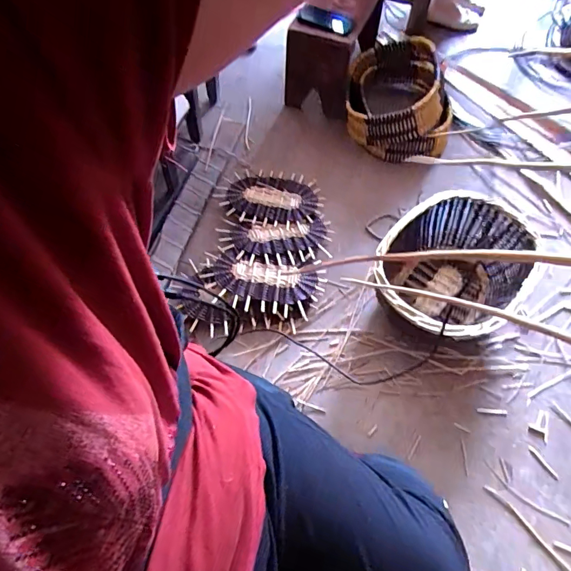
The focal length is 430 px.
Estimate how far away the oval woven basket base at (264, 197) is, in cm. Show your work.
Edge pixels: (222, 197), (321, 201)
Actual size ~ 28.3 cm
Size in the image = sqrt((321 - 222)**2 + (201 - 197)**2) = 99 px
Depth = focal length * actual size / size in the image = 430 * 28.3 / 99 = 122.9 cm
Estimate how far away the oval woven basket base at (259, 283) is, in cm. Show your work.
Edge pixels: (197, 273), (316, 299)
Actual size ~ 30.4 cm
Size in the image = sqrt((316 - 197)**2 + (299 - 273)**2) = 122 px
Depth = focal length * actual size / size in the image = 430 * 30.4 / 122 = 107.1 cm
